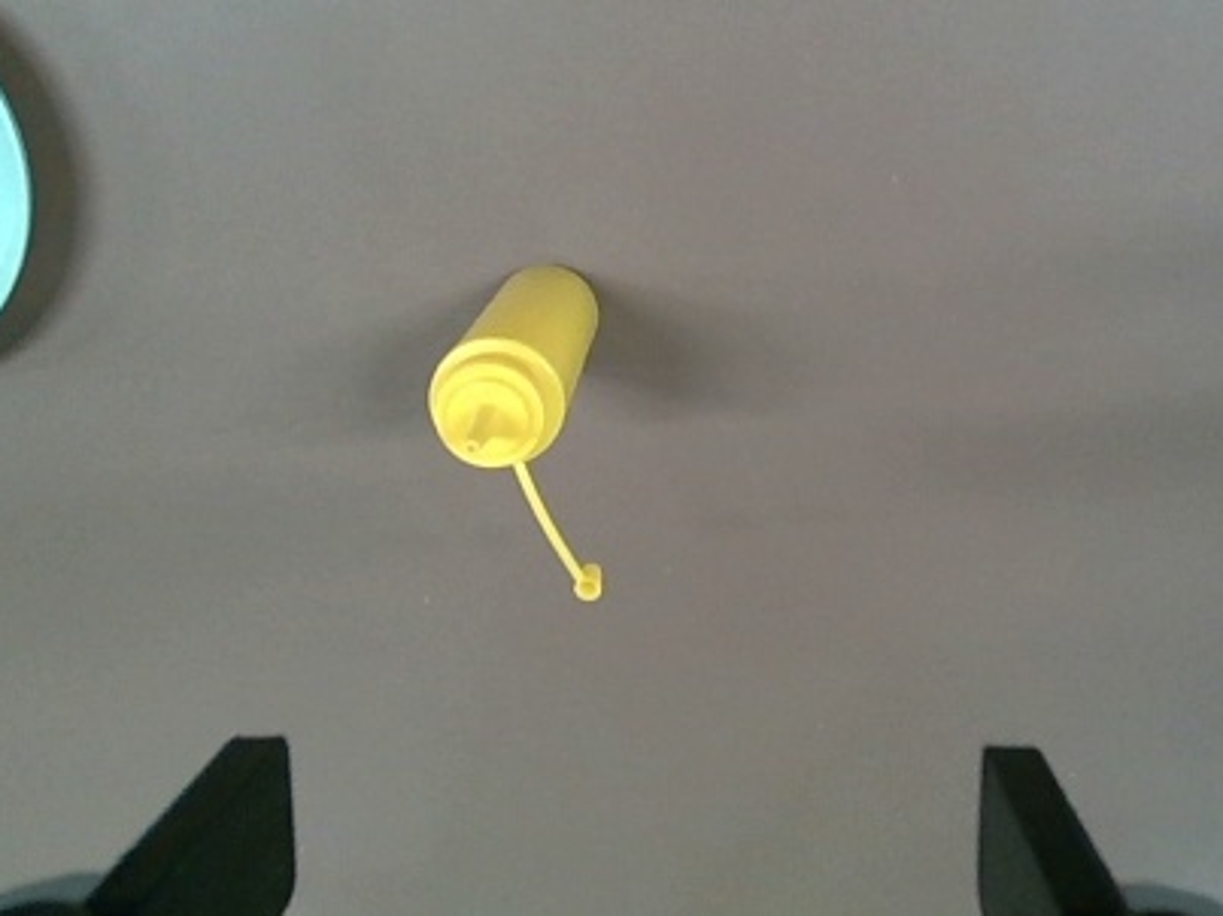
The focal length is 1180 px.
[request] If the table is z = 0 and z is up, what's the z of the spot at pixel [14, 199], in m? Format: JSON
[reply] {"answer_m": 0.019}
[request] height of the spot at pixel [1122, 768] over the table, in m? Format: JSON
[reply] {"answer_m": 0.000}
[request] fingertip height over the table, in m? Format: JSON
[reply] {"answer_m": 0.387}
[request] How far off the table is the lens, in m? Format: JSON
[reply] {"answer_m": 0.528}
